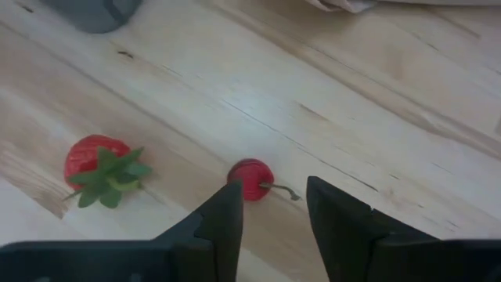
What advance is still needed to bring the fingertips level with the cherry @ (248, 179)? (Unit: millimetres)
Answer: 24
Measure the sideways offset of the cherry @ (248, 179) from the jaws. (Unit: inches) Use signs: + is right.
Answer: -0.5
